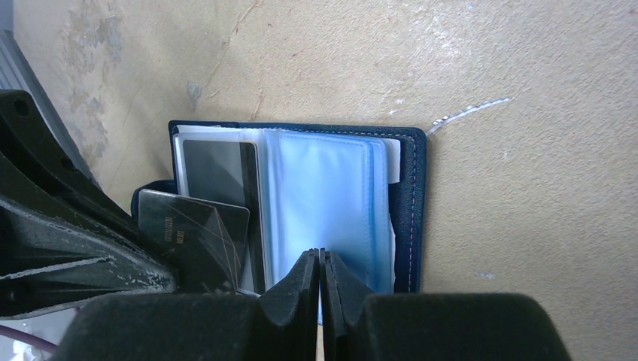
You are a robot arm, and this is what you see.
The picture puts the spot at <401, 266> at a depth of 0.13 meters.
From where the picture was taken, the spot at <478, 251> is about 0.12 meters away.
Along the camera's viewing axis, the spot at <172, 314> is 0.03 meters out.
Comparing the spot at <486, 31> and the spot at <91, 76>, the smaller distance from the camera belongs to the spot at <486, 31>.
